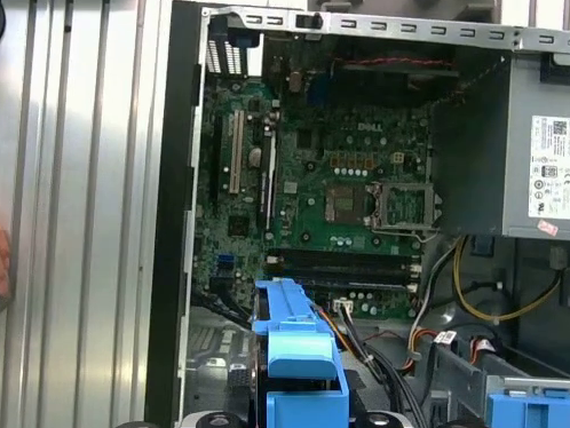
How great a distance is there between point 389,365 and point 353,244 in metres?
0.126

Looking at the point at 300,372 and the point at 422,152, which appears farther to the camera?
the point at 422,152

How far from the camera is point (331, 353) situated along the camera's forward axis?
121 mm

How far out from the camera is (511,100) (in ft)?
1.161

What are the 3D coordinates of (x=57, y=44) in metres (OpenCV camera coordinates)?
(-0.251, -0.188, 0.487)

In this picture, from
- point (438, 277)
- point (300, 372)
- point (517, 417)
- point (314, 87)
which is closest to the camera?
point (300, 372)

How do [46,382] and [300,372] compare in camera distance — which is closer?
[300,372]

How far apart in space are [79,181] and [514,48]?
428mm

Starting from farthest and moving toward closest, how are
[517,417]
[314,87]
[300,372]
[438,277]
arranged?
[438,277]
[314,87]
[517,417]
[300,372]

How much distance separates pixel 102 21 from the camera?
0.493m

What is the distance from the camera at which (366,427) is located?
0.111 metres

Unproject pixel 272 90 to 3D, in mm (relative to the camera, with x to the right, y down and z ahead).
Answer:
(-13, -130, 481)

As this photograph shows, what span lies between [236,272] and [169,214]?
0.536 ft

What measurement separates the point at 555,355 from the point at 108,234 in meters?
0.451

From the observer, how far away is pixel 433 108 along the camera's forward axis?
1.632ft

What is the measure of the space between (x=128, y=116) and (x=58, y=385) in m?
0.303

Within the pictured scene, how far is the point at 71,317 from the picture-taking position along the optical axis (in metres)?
0.481

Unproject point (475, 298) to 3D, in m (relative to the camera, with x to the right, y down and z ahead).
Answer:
(0.206, 0.091, 0.500)

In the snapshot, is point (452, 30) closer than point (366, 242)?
Yes

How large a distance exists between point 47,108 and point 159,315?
306 millimetres

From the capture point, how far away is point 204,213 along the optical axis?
47.3 centimetres

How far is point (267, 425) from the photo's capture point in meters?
0.115

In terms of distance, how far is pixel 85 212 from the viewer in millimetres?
485
